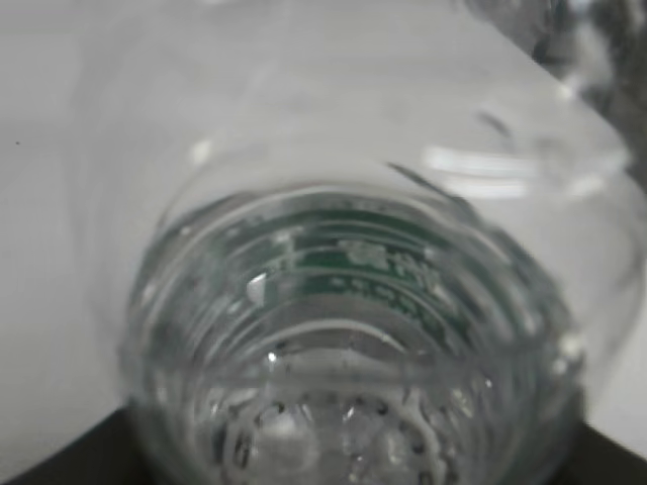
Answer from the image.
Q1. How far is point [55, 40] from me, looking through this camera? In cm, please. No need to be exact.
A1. It's 30 cm away.

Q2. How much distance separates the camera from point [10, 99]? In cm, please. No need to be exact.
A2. Approximately 27 cm.

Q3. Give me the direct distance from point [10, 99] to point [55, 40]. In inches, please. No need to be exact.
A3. roughly 2 in

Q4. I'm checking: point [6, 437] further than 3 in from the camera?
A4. yes

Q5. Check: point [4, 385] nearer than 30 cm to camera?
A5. yes

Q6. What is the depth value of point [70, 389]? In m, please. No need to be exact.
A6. 0.19 m, roughly.

